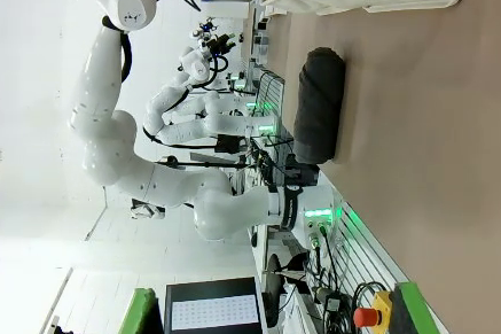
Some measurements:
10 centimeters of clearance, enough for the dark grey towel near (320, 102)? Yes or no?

yes

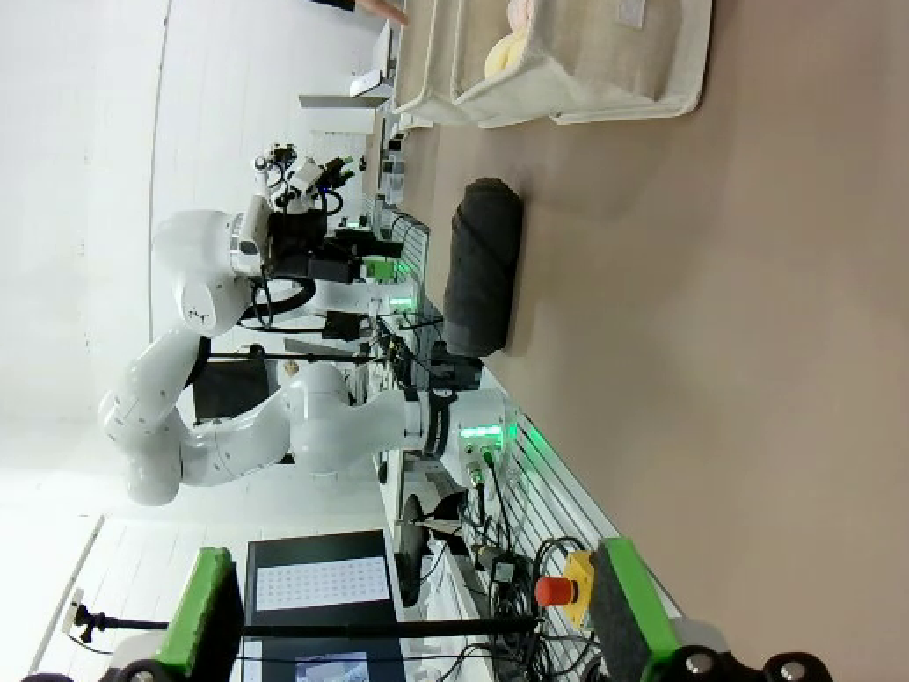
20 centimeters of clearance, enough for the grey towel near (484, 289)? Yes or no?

yes

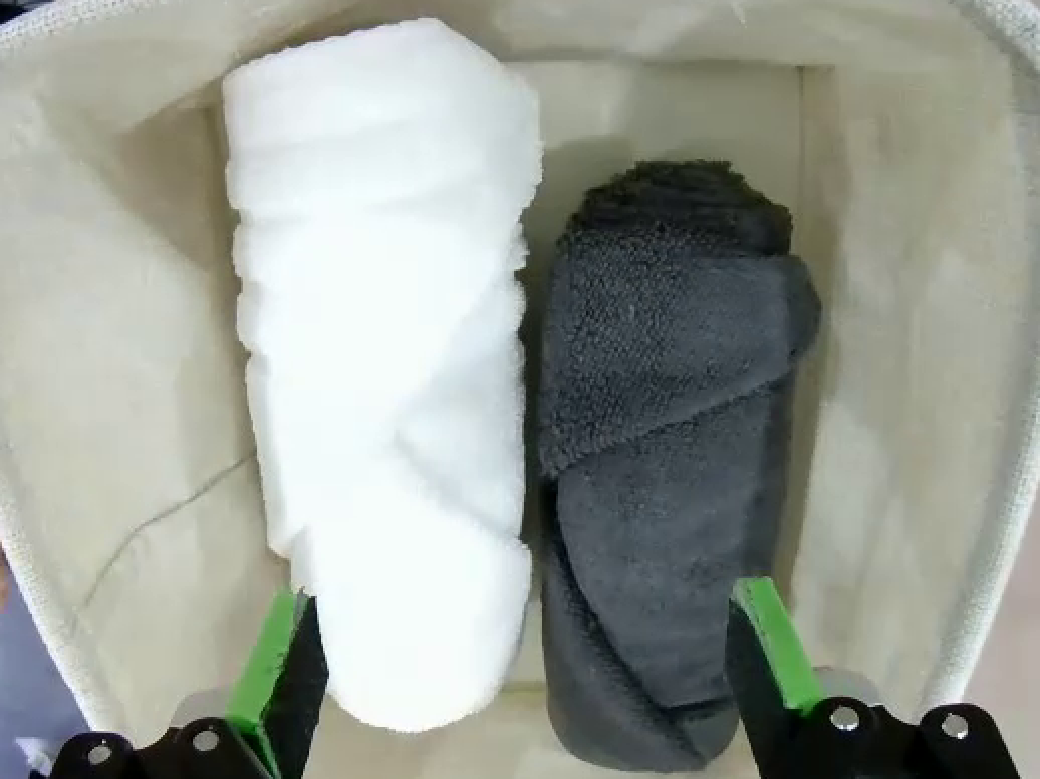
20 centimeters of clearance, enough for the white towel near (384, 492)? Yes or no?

yes

